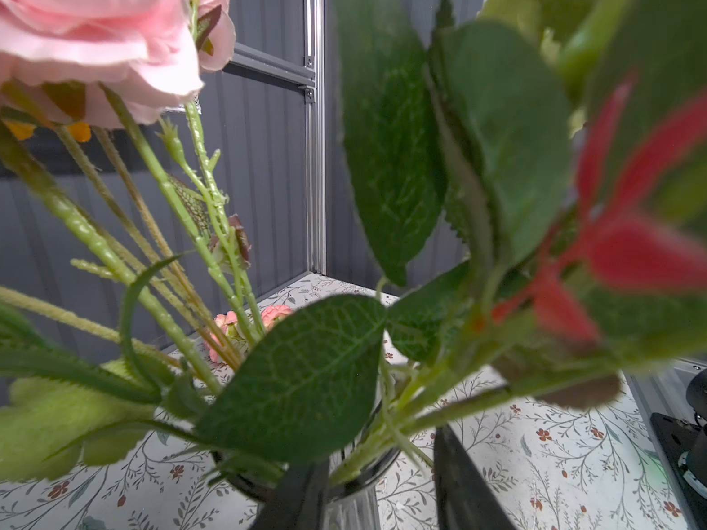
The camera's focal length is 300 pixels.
- Say how far the spot at pixel (84, 56) is from the spot at pixel (299, 46). (in cm) Roughly is fine.
- 74 centimeters
- More than 3 centimeters between the camera and the spot at pixel (84, 56)? Write 1 for yes and 0 for no.
- 1
- whats closer to the camera the spot at pixel (109, 415) or the spot at pixel (301, 183)
- the spot at pixel (109, 415)
- Assess if the spot at pixel (299, 46) is at a larger distance from the camera than the spot at pixel (604, 443). Write 1 for yes and 0 for no.
- 1
- Work out how far the spot at pixel (705, 448) is from the camera's viewpoint. (in cm) Roughly is fine.
- 31 centimeters
- How far is the spot at pixel (109, 415) to the spot at pixel (301, 183)? (in cm) Roughly is fine.
- 73 centimeters
- What's the depth of the spot at pixel (613, 477) in this frame? (in cm) Roughly is fine.
- 33 centimeters
